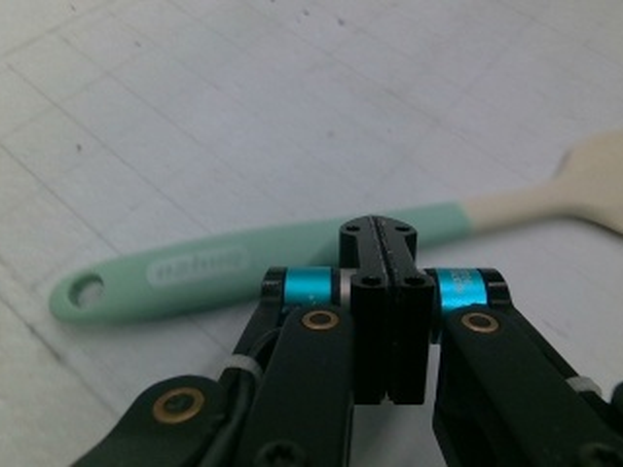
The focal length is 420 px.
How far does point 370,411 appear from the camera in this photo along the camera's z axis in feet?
0.278

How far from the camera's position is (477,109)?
0.143m

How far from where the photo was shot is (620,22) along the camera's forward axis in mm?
172

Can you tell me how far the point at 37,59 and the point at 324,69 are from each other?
9.2 cm

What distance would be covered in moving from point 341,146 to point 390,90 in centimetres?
3.1

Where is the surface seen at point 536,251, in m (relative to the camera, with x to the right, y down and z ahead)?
(0.064, 0.005, 0.117)

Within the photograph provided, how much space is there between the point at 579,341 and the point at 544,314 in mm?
11

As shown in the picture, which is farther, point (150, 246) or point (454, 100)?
point (454, 100)

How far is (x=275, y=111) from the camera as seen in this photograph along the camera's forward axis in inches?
5.27

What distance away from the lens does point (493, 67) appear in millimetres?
153

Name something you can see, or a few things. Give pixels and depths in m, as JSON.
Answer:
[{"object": "spatula", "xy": [310, 253], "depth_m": 0.097}]

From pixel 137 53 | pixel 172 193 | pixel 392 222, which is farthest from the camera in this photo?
pixel 137 53

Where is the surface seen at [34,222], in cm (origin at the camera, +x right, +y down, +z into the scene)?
(-7.0, -0.3, 10.9)

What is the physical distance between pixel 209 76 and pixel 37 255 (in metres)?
0.073

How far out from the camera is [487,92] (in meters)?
0.147

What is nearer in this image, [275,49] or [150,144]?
[150,144]

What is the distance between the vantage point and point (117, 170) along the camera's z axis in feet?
0.387

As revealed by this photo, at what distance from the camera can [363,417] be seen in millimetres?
85
